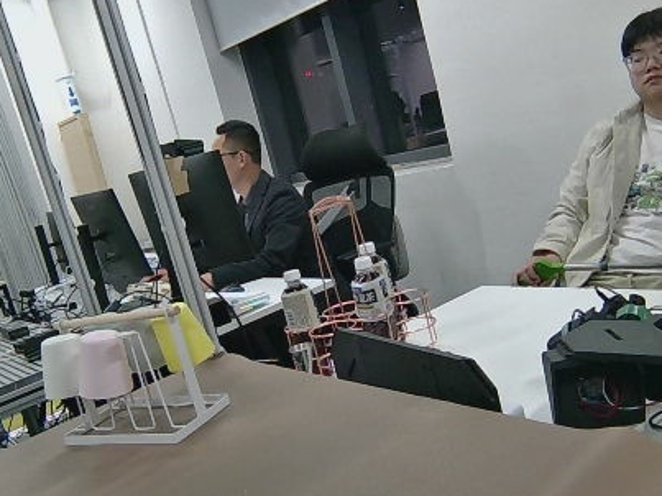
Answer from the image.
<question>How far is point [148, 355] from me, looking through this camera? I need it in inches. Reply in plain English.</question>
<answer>Along the camera's viewing axis, point [148, 355] is 43.4 in out.</answer>
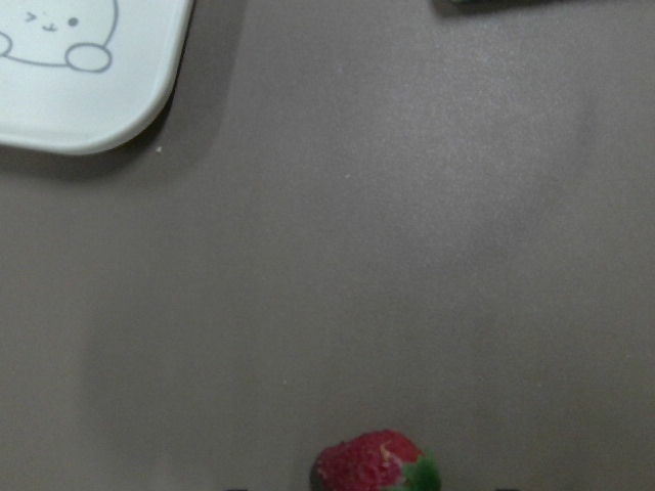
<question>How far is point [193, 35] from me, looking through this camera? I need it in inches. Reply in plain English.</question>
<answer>Along the camera's viewing axis, point [193, 35] is 7.3 in out.</answer>
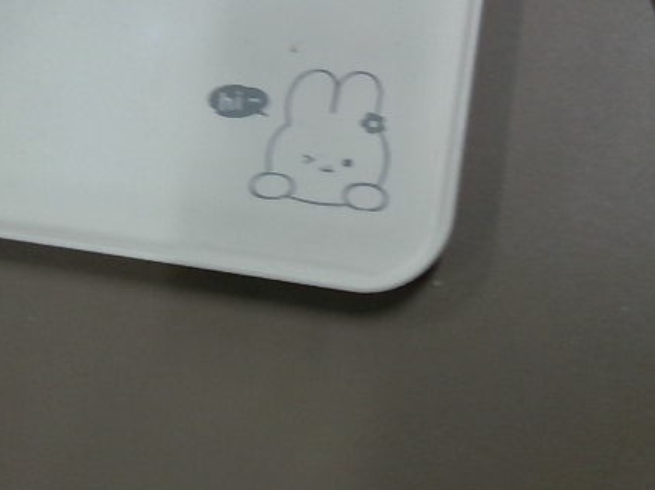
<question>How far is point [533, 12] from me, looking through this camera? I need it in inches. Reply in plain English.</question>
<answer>Along the camera's viewing axis, point [533, 12] is 11.7 in out.</answer>
